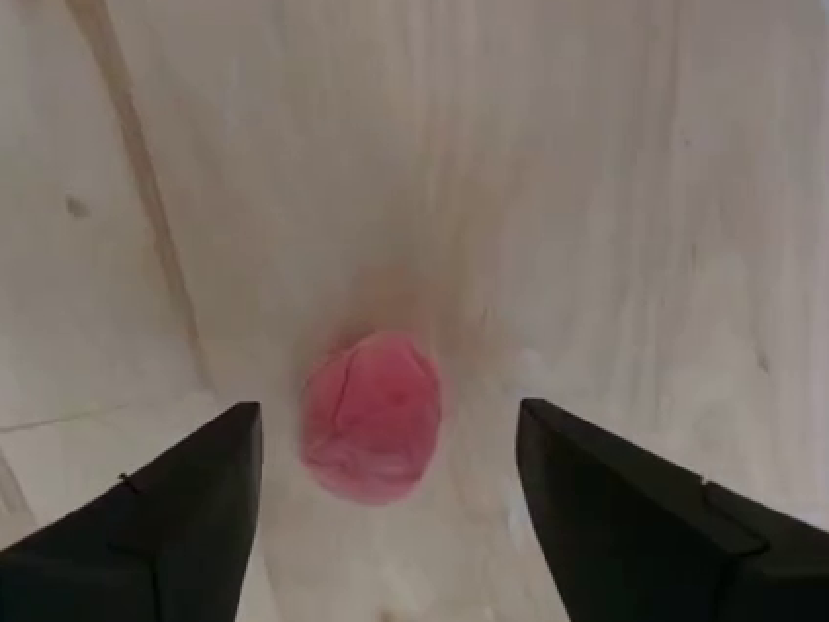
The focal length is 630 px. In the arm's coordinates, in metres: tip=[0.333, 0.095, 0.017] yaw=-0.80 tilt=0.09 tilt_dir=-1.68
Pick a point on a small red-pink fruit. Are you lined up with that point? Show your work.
Small red-pink fruit: at (372, 403)
Going straight down, the gripper lands at: (387, 425)
Error right in the picture ≈ -0.002 m
Error up in the picture ≈ 0.004 m
Picture right, in the arm's axes = (cos(yaw), sin(yaw)) = (cos(-0.80), sin(-0.80)) = (0.697, -0.717)
Picture up, in the arm's axes = (-sin(yaw), cos(yaw)) = (0.717, 0.697)
Move = error right × picture right + error up × picture up = -0.002 × (0.697, -0.717) + 0.004 × (0.717, 0.697) = (0.001, 0.004) m
Goal = tip + move = (0.333, 0.095) + (0.001, 0.004) = (0.334, 0.099) m
Length of the move = √(0.001² + 0.004²) = 0.004 m
Lined up (within 0.02 m)? 0.004 < 0.02, so yes
